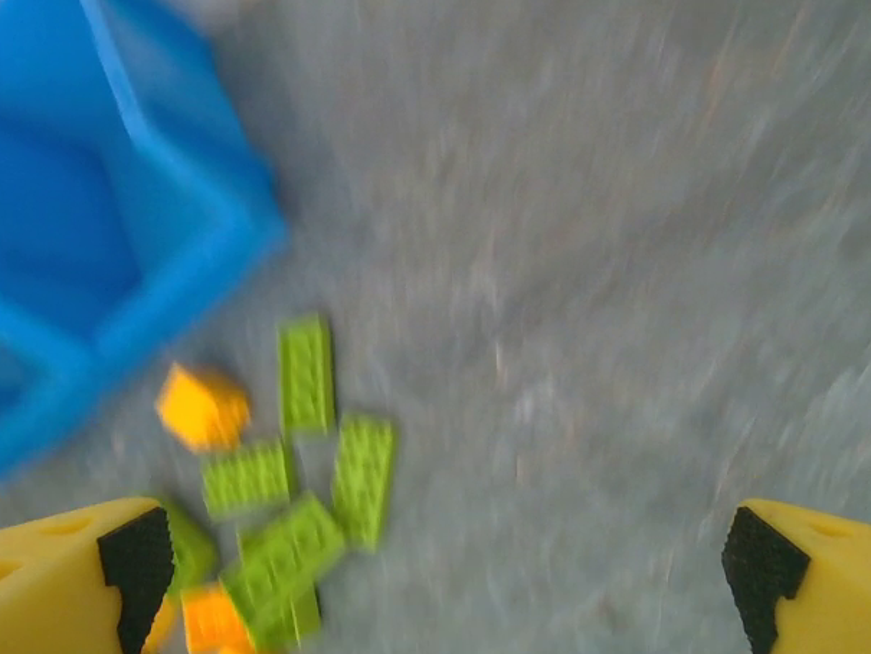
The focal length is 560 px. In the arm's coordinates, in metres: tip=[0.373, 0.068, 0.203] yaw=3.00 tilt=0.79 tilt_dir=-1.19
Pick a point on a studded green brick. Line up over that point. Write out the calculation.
Studded green brick: pixel (255, 476)
Where the gripper would land: (630, 464)
Gap right in the image ≈ -0.214 m
Gap up in the image ≈ -0.010 m
Image right, in the arm's axes = (cos(yaw), sin(yaw)) = (cos(3.00), sin(3.00)) = (-0.990, 0.141)
Image up, in the arm's axes = (-sin(yaw), cos(yaw)) = (-0.141, -0.990)
Move = gap right * image right + gap up * image up = -0.214 * (-0.990, 0.141) + (-0.010) * (-0.141, -0.990) = (0.213, -0.020) m
New position = tip + move = (0.373, 0.068) + (0.213, -0.020) = (0.586, 0.048) m
Distance to move = sqrt(0.213^2 + (-0.020)^2) = 0.214 m
Lined up to begin with (within 0.02 m)? 0.214 >= 0.02, so no
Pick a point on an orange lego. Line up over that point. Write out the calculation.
Orange lego: pixel (200, 406)
Where the gripper would land: (630, 464)
Gap right in the image ≈ -0.238 m
Gap up in the image ≈ 0.030 m
Image right, in the arm's axes = (cos(yaw), sin(yaw)) = (cos(3.00), sin(3.00)) = (-0.990, 0.141)
Image up, in the arm's axes = (-sin(yaw), cos(yaw)) = (-0.141, -0.990)
Move = gap right * image right + gap up * image up = -0.238 * (-0.990, 0.141) + 0.030 * (-0.141, -0.990) = (0.231, -0.063) m
New position = tip + move = (0.373, 0.068) + (0.231, -0.063) = (0.604, 0.005) m
Distance to move = sqrt(0.231^2 + (-0.063)^2) = 0.239 m
Lined up to begin with (within 0.02 m)? 0.239 >= 0.02, so no
